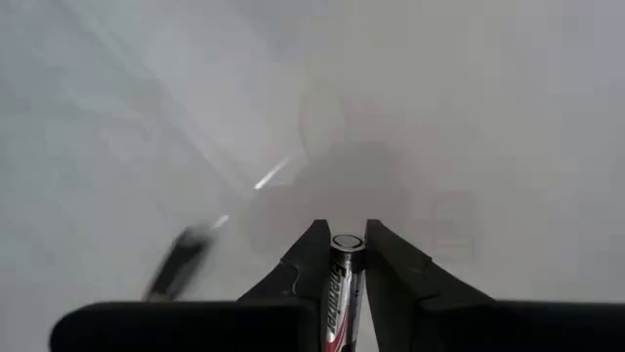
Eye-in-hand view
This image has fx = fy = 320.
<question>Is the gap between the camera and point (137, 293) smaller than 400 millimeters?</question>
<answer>Yes</answer>
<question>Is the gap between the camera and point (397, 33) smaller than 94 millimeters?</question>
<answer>No</answer>
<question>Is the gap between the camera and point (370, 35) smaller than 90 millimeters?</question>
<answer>No</answer>
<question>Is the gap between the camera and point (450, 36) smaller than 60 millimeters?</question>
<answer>No</answer>
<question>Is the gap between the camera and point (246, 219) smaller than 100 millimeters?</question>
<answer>No</answer>
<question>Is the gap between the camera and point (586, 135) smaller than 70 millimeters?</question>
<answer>No</answer>
